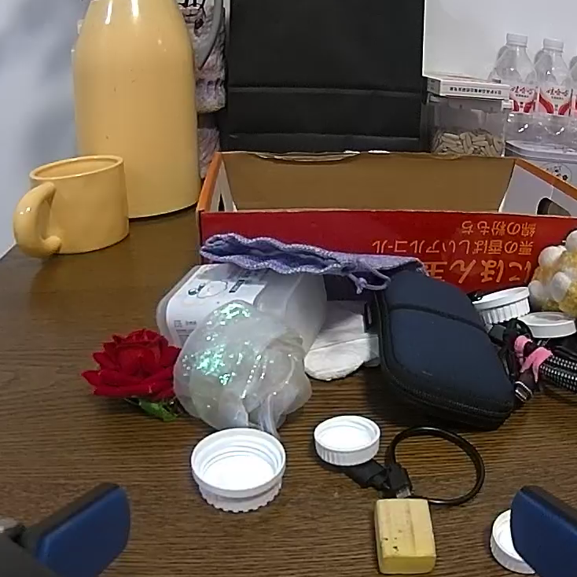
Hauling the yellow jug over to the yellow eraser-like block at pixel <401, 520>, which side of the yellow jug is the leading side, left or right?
right
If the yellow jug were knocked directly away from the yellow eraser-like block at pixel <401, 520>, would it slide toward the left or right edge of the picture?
left
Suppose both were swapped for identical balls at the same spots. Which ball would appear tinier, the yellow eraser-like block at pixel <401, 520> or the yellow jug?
the yellow jug
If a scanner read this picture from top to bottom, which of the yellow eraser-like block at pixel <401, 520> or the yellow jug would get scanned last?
the yellow eraser-like block
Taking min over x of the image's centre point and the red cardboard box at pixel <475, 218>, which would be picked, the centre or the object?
the centre
